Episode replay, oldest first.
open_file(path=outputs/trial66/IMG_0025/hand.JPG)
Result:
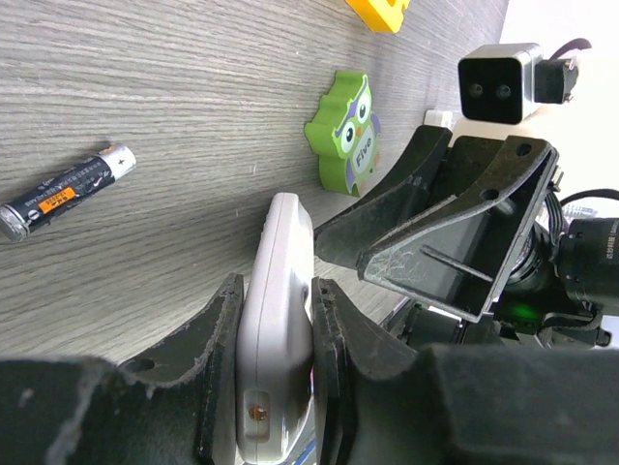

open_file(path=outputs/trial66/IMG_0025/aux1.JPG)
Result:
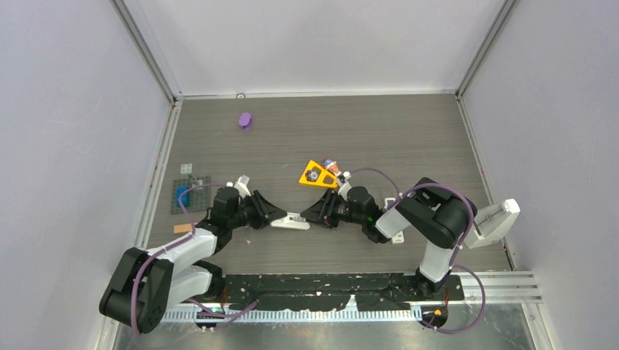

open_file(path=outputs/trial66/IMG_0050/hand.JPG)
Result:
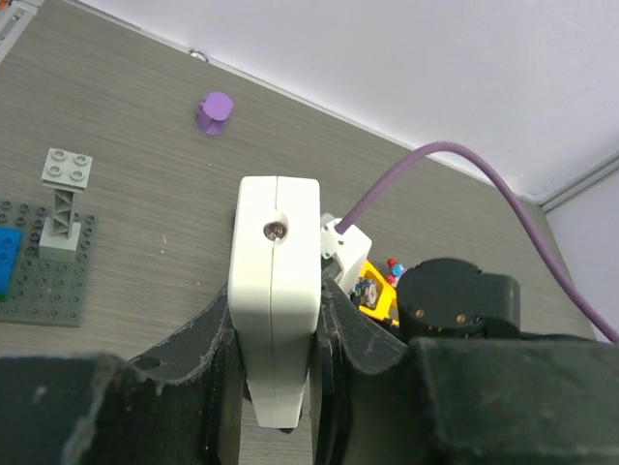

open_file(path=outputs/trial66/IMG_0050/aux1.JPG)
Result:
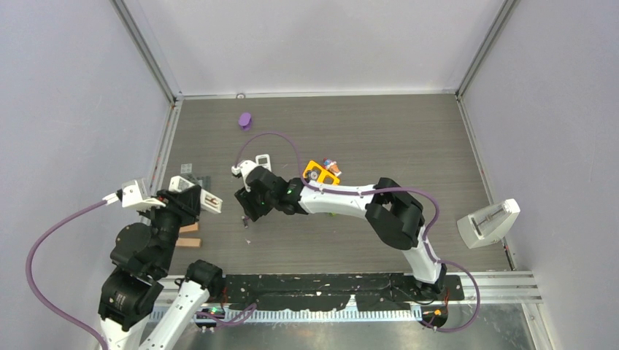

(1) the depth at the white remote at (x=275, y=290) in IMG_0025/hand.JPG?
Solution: 122mm.
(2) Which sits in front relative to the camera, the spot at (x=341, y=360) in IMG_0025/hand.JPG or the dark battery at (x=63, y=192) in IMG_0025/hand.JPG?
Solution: The spot at (x=341, y=360) in IMG_0025/hand.JPG.
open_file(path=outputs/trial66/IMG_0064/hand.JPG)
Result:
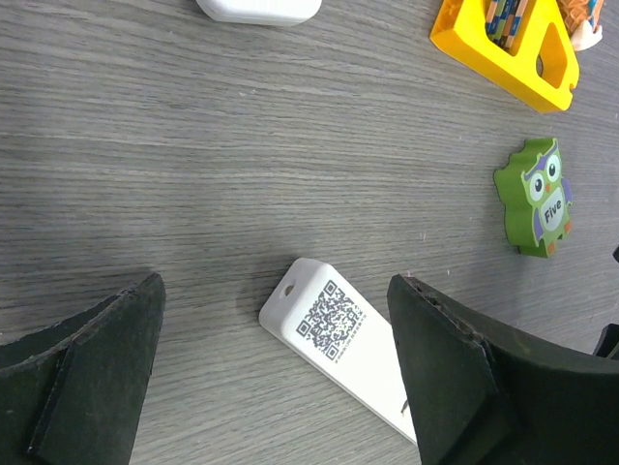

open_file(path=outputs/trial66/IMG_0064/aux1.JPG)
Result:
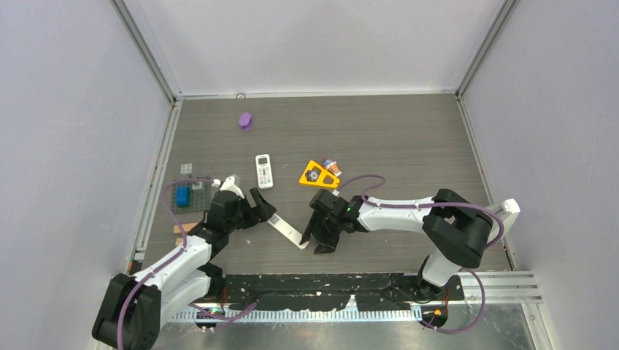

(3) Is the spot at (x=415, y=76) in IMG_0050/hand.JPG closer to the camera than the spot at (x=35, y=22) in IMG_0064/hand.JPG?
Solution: No.
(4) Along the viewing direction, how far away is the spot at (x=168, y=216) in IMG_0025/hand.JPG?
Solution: 162mm.
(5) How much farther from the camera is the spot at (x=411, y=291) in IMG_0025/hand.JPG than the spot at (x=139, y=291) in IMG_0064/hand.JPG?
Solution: 82mm.
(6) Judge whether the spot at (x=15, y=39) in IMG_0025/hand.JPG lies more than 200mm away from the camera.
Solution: No.
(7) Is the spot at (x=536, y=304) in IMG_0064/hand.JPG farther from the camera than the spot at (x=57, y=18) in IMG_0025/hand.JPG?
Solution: Yes.
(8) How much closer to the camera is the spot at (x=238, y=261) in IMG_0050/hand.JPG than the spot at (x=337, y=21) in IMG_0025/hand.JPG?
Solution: 145mm.
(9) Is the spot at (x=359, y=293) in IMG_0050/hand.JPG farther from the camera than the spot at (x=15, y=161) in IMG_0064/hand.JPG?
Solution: Yes.
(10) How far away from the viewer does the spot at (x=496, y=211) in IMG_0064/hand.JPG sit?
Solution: 274mm.
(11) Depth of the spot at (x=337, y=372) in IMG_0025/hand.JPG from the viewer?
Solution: 78mm.
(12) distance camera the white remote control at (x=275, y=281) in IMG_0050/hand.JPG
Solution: 87mm.
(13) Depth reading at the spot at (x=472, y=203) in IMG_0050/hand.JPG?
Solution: 895mm.
